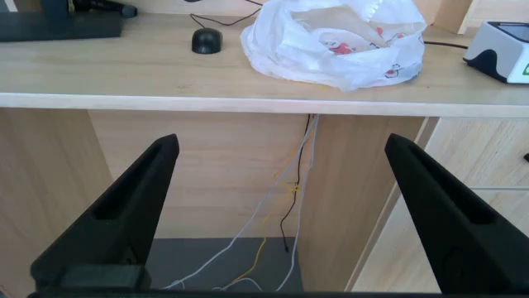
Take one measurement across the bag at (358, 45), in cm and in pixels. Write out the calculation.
Physical size ≈ 27.8 cm
Endpoints: (242, 45), (424, 45)
Size in pixels = 424 - 242 = 182 px
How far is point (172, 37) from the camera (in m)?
0.512
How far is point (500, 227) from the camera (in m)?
0.077
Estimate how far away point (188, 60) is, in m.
0.420
